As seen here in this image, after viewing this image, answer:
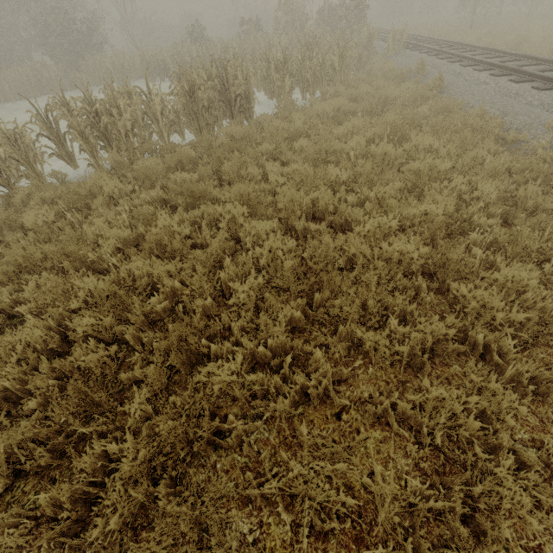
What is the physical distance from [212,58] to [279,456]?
1175 centimetres

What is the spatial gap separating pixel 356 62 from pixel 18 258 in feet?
47.2

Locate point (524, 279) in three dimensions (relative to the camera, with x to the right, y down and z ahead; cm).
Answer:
(303, 4, 338)

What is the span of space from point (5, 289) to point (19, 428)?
8.99 feet

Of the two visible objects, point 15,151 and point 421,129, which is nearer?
point 15,151

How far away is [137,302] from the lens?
11.5 ft

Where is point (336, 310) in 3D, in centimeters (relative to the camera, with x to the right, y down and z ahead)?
(71, 40, 325)

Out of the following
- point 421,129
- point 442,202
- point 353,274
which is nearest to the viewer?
point 353,274

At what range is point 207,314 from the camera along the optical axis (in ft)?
12.4

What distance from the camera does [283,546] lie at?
6.88ft

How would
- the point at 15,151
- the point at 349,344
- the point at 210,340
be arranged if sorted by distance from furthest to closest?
the point at 15,151 → the point at 210,340 → the point at 349,344

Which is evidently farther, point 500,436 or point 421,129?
point 421,129

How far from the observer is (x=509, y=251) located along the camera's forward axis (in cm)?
379

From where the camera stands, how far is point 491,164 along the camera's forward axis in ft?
16.6

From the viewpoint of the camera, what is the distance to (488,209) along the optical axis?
4422mm

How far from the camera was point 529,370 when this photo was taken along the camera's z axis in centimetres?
256

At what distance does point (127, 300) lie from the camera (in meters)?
3.50

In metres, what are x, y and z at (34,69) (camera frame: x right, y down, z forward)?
(-16.82, -14.36, 19.19)

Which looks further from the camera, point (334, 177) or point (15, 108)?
point (15, 108)

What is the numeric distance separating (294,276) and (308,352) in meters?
1.12

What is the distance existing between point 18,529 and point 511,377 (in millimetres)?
4543

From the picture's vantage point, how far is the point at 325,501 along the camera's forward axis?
7.42 ft
